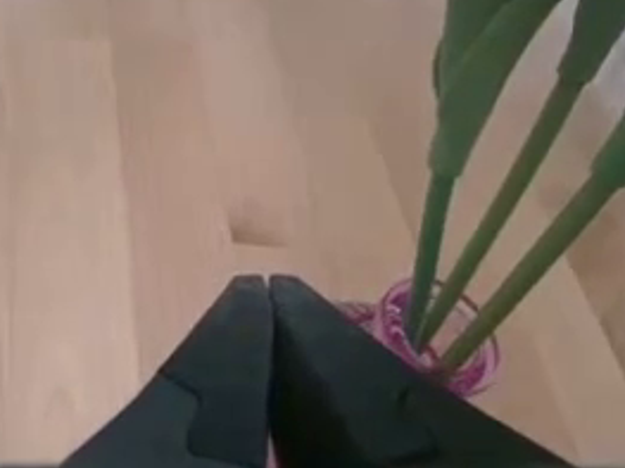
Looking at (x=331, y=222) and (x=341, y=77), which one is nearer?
(x=331, y=222)

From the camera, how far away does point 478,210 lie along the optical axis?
414mm

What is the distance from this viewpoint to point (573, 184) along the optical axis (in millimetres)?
462

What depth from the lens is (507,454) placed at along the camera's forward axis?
65mm

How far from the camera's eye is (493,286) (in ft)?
1.266

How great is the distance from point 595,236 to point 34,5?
1.051 feet

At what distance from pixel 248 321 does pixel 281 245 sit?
25.6 centimetres

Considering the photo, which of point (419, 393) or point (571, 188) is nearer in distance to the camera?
point (419, 393)

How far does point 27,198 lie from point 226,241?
8.7cm

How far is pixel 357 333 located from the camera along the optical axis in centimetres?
8.8

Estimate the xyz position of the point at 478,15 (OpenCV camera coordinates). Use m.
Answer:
(0.027, -0.036, 0.132)

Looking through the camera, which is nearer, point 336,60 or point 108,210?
point 108,210

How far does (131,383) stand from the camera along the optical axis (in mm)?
277

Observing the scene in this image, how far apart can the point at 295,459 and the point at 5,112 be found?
0.280m

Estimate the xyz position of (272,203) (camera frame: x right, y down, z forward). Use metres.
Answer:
(-0.020, -0.014, 0.357)

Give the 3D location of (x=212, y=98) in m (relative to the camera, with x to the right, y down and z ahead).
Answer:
(-0.051, -0.068, 0.382)

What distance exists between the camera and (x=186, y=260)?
0.318 meters

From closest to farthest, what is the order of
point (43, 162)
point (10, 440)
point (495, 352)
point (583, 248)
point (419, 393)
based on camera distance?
point (419, 393), point (10, 440), point (43, 162), point (495, 352), point (583, 248)

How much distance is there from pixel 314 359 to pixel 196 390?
15mm

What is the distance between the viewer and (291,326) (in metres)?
0.090

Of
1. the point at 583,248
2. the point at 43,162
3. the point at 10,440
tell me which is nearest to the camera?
the point at 10,440

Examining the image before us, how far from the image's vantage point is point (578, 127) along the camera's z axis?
19.72 inches
